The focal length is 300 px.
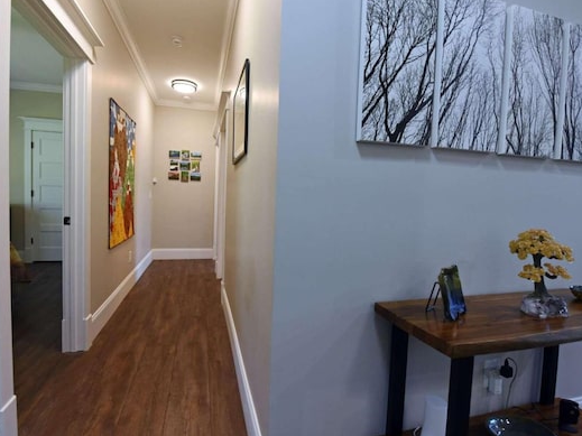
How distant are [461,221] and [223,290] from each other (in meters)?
2.33

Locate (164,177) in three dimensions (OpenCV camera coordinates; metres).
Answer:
(-2.21, -0.70, 5.07)

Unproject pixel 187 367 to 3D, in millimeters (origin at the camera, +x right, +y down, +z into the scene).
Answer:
(-703, 1004, 2022)

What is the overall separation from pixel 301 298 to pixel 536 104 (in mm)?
1407

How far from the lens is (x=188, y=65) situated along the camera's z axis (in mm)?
3634

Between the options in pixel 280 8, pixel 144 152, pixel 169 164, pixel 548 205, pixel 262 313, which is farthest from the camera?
pixel 169 164

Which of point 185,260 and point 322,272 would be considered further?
point 185,260

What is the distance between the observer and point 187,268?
4607 millimetres

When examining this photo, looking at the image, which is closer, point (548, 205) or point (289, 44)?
point (289, 44)

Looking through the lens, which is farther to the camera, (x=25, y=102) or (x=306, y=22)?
(x=25, y=102)

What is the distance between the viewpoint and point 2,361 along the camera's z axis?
123 cm

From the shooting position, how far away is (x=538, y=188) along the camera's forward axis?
1515 mm

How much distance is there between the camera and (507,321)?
116cm

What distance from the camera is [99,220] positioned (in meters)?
2.37

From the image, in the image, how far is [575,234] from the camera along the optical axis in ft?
5.32

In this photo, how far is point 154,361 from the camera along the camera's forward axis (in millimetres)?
2053

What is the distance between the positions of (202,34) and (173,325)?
2.82 meters

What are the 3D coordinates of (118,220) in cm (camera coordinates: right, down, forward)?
(-170, 2, 285)

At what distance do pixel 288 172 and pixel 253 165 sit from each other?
48cm

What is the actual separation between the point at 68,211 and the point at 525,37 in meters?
2.78

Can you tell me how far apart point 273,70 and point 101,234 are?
210 centimetres

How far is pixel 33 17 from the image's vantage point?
154 centimetres

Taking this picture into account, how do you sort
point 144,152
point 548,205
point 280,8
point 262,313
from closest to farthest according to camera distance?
point 280,8
point 262,313
point 548,205
point 144,152
